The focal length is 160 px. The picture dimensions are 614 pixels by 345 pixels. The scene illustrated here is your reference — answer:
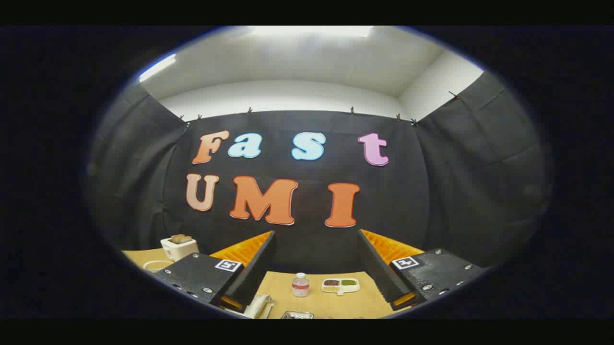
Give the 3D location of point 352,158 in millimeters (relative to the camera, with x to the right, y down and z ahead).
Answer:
(247, -141, 913)

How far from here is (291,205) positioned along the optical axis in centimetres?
83.1

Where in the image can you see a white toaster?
(178, 246)

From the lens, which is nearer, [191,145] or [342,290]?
[342,290]

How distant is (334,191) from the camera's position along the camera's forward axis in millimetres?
852

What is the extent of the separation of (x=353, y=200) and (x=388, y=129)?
2.147ft

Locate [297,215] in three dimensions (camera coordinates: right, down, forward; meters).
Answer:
(-0.072, 0.228, 0.817)

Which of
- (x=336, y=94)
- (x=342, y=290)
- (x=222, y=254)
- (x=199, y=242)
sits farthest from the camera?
(x=336, y=94)

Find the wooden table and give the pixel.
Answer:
(354, 304)

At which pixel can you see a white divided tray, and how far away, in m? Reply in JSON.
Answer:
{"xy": [340, 286], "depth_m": 0.589}

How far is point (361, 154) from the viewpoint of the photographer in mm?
924

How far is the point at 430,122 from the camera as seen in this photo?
873 millimetres

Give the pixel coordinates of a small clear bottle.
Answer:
(301, 284)

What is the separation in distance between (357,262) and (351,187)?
19.84 inches

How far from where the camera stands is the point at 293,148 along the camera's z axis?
0.93 metres

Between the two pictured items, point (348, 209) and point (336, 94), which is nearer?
point (348, 209)

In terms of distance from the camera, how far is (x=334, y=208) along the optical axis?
0.83 meters

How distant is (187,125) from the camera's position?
3.307 ft

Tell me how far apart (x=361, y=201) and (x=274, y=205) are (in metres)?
0.49

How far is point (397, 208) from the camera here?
2.727 feet

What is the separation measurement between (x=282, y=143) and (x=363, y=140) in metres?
0.52
